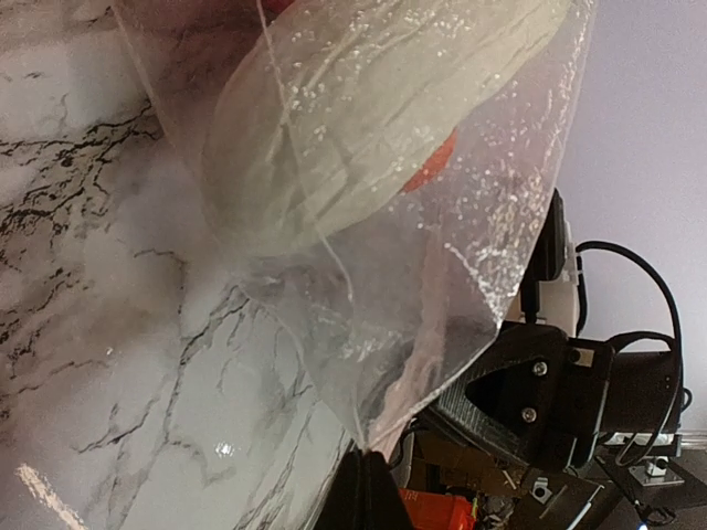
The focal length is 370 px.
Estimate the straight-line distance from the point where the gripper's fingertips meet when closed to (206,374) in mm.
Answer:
73

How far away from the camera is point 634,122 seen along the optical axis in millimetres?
390

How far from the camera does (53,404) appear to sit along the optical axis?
70 mm

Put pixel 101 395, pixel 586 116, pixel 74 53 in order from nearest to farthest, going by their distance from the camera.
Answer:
1. pixel 74 53
2. pixel 101 395
3. pixel 586 116

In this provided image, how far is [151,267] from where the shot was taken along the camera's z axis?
0.103 metres

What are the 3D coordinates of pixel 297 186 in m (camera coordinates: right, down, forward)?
(-0.015, -0.021, 0.088)

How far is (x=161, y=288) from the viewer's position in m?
0.108

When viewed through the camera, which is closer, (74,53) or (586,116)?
(74,53)

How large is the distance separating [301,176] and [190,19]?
74mm

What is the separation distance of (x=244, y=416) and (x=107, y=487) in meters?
0.078

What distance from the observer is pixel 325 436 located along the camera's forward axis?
0.260m

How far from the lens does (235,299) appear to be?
146 mm

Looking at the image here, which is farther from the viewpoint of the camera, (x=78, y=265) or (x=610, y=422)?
(x=610, y=422)

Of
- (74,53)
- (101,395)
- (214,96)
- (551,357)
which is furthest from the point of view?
(551,357)

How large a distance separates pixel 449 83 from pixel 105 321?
0.110 meters

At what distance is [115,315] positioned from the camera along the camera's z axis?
90 mm

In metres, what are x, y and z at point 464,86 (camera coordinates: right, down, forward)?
(0.026, -0.046, 0.082)

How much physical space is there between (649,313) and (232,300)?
629 millimetres

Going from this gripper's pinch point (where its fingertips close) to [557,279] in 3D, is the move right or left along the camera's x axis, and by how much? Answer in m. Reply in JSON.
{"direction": "right", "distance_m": 0.103}

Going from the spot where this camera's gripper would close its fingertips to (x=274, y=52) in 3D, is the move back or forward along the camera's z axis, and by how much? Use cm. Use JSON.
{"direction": "back", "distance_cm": 2.2}

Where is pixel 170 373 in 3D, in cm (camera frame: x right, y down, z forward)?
(-6.5, 3.4, 11.3)

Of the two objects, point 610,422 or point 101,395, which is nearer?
point 101,395

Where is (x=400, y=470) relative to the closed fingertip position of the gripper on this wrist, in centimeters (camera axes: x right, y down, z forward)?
(7.8, 33.7, 57.1)

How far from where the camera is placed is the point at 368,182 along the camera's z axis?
0.090m

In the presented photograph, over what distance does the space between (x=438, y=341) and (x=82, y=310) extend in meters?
0.102

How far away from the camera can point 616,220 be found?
0.455 meters

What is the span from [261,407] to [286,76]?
0.152m
